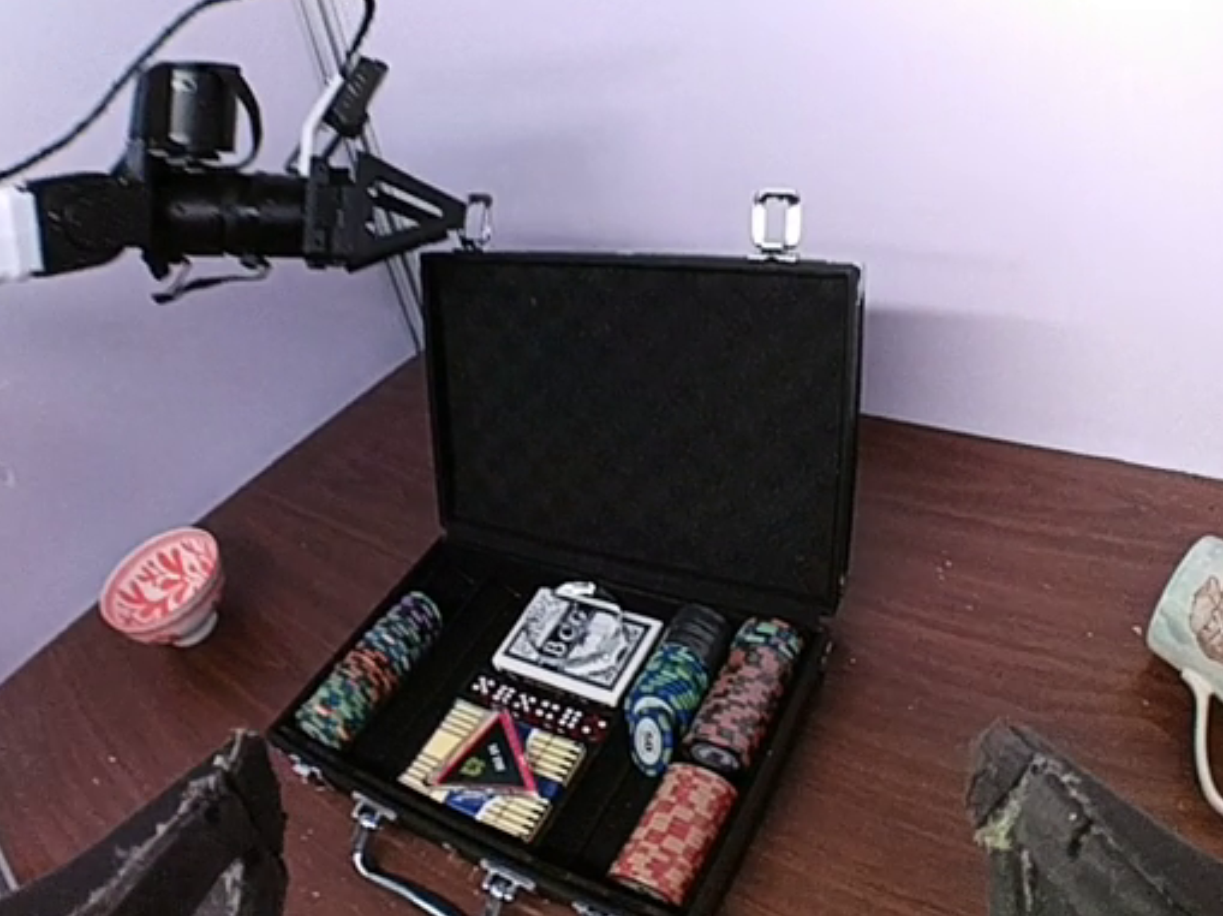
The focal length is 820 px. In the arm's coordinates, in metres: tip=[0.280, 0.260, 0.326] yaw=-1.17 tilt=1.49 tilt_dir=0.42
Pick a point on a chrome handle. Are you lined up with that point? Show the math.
Chrome handle: at (500, 885)
Spot straight below the gripper: below the picture
Error right in the picture: about -0.126 m
Error up in the picture: about 0.126 m
Picture right, in the arm's axes = (cos(yaw), sin(yaw)) = (cos(-1.17), sin(-1.17)) = (0.390, -0.921)
Picture up, in the arm's axes = (-sin(yaw), cos(yaw)) = (0.921, 0.390)
Move = error right * picture right + error up * picture up = -0.126 * (0.390, -0.921) + 0.126 * (0.921, 0.390) = (0.067, 0.165) m
New position = tip + move = (0.280, 0.260) + (0.067, 0.165) = (0.347, 0.425) m
Length of the move = sqrt(0.067^2 + 0.165^2) = 0.178 m
Lined up (within 0.02 m)? 0.178 >= 0.02, so no
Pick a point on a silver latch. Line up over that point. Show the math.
Silver latch: at (779, 207)
Spot straight below the gripper: below the picture
Error right in the picture: about 0.074 m
Error up in the picture: about 0.363 m
Picture right, in the arm's axes = (cos(yaw), sin(yaw)) = (cos(-1.17), sin(-1.17)) = (0.390, -0.921)
Picture up, in the arm's axes = (-sin(yaw), cos(yaw)) = (0.921, 0.390)
Move = error right * picture right + error up * picture up = 0.074 * (0.390, -0.921) + 0.363 * (0.921, 0.390) = (0.363, 0.073) m
New position = tip + move = (0.280, 0.260) + (0.363, 0.073) = (0.643, 0.333) m
Length of the move = sqrt(0.363^2 + 0.073^2) = 0.370 m
Lined up before moving (within 0.02 m)? 0.370 >= 0.02, so no
